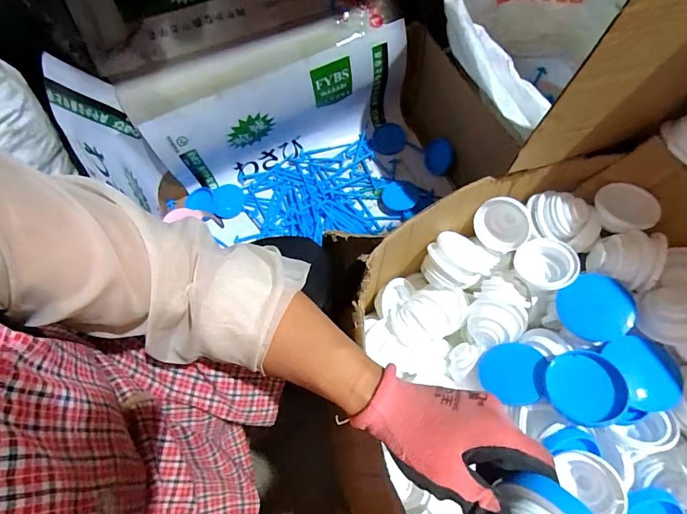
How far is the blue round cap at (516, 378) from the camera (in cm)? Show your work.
Edge pixels: (476, 365), (547, 365)
Real size ≈ 9.0 cm
Apparent size = 547 - 476 = 71 px
Focal length ≈ 400 px
Distance = focal length * real size / apparent size = 400 * 9.0 / 71 = 50.7 cm
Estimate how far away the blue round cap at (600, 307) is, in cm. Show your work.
Edge pixels: (555, 307), (635, 307)
Real size ≈ 10.2 cm
Apparent size = 635 - 555 = 80 px
Distance = focal length * real size / apparent size = 400 * 10.2 / 80 = 51.0 cm
